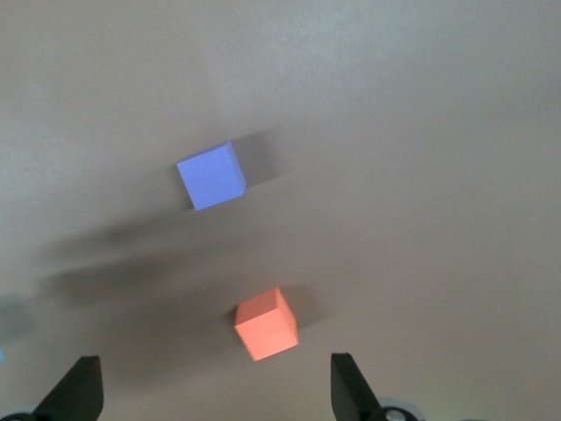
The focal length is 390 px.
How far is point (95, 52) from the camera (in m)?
0.464
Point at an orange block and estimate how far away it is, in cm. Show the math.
Position in the image: (265, 320)
Opposite edges: (254, 297), (277, 352)
Apparent size = sqrt((277 - 254)^2 + (352 - 297)^2) = 60 px
Actual size ≈ 7.8 cm
Distance from the camera = focal length * actual size / apparent size = 390 * 7.8 / 60 = 50.7 cm
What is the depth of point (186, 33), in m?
0.452
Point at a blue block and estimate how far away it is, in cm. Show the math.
Position in the image: (212, 174)
Opposite edges: (202, 151), (222, 201)
Apparent size = sqrt((222 - 202)^2 + (201 - 151)^2) = 54 px
Actual size ≈ 6.2 cm
Distance from the camera = focal length * actual size / apparent size = 390 * 6.2 / 54 = 44.8 cm
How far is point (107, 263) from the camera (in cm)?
54.7
